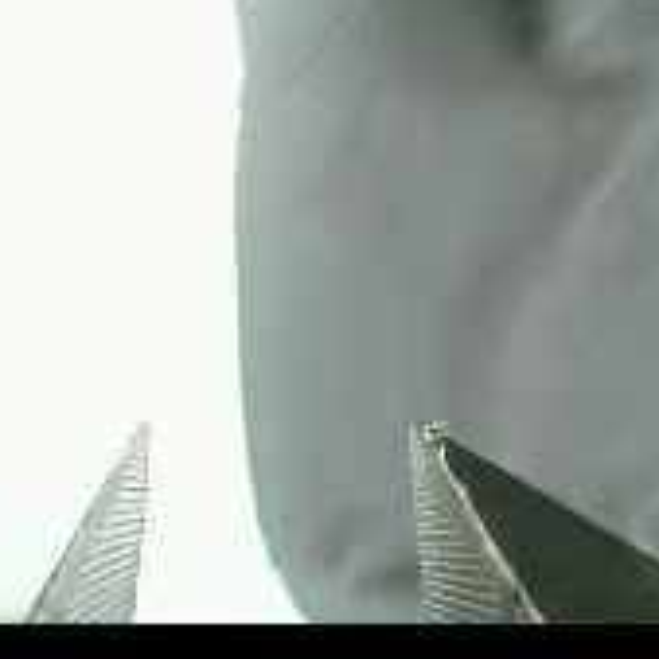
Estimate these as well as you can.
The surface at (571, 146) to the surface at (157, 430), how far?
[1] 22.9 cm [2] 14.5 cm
2

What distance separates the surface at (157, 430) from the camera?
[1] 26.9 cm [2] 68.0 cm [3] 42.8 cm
1

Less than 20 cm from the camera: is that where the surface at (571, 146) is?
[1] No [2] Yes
1

